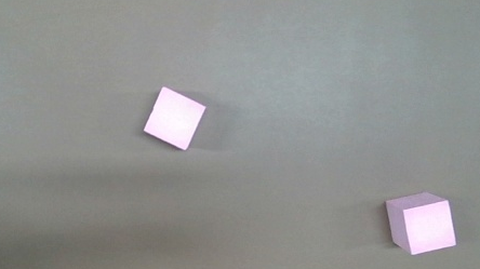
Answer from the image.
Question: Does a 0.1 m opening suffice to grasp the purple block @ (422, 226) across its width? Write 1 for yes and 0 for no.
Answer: 1

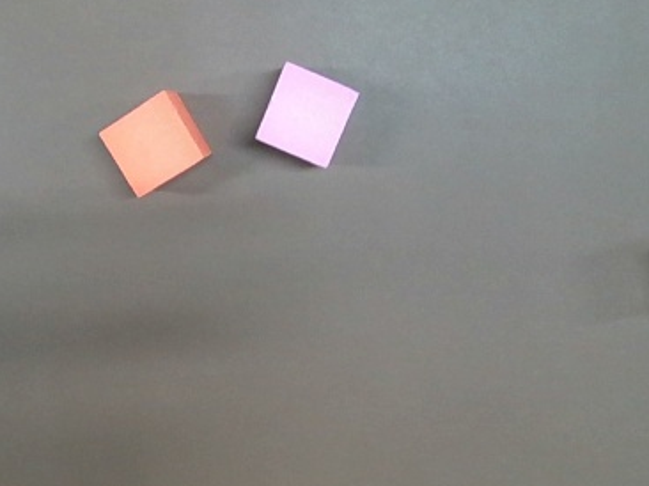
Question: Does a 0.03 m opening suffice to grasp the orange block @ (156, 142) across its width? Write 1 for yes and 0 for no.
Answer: 0

